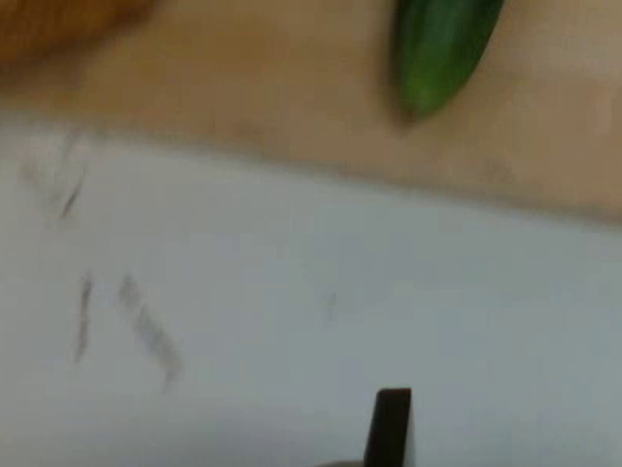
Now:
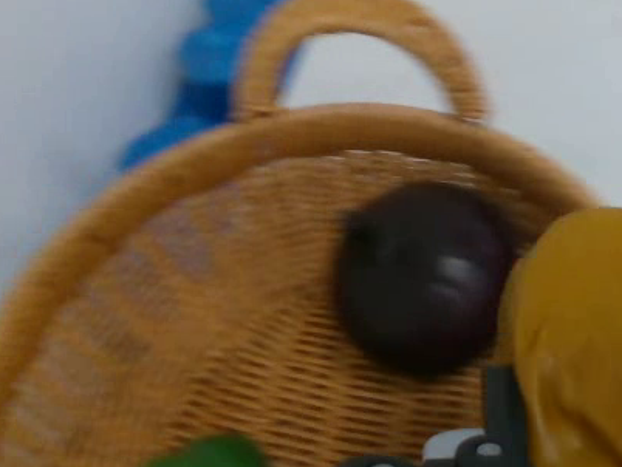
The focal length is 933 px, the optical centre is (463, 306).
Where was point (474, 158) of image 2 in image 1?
out of view
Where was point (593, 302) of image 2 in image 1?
out of view
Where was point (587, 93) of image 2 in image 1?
out of view
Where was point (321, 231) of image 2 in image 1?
out of view
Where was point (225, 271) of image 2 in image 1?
out of view
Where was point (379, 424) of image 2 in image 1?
out of view
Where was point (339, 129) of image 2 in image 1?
out of view
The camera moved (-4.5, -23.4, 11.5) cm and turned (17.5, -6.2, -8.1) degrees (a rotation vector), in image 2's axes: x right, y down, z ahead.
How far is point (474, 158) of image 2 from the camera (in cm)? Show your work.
Match in image 1: out of view, so can't triangulate
Depth by eye ≈ 34.8 cm
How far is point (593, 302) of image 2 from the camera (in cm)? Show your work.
Match in image 1: out of view, so can't triangulate
Depth by eye ≈ 18.4 cm
